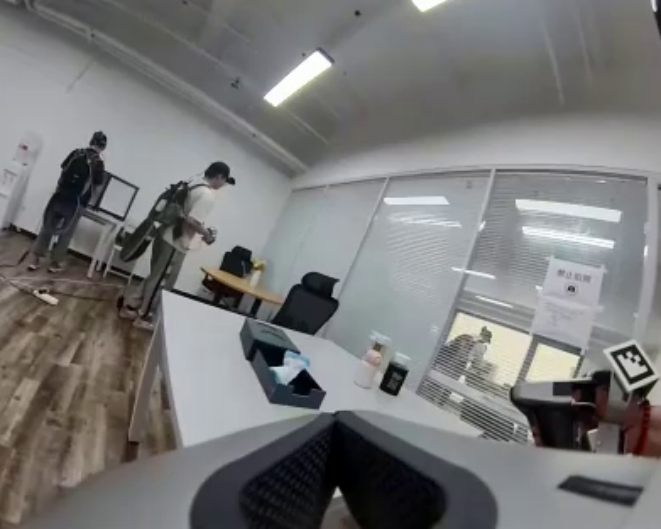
the point at (196, 92) depth (from camera): 2.95 metres.
the point at (379, 278) depth (from camera): 2.21 metres.
range the point at (181, 389) to the point at (325, 283): 1.56 metres.
point-to-point distance the point at (196, 92)–the point at (511, 169): 3.82 metres.
Euclidean distance the point at (232, 244) to the point at (379, 278): 2.69 metres.
